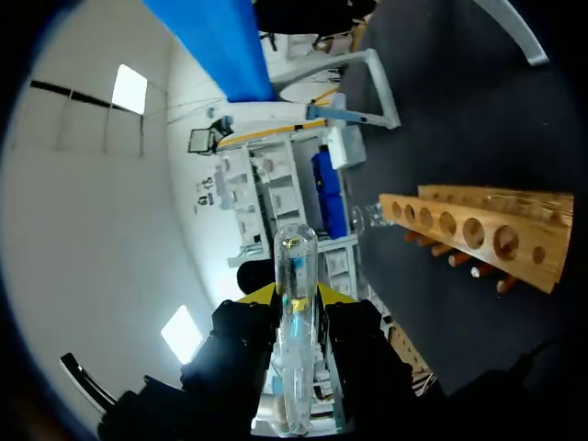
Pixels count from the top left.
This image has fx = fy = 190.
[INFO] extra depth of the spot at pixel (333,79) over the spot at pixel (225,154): 0.3m
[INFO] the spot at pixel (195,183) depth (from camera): 2.3m
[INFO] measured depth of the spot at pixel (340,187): 1.8m
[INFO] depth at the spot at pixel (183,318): 1.9m
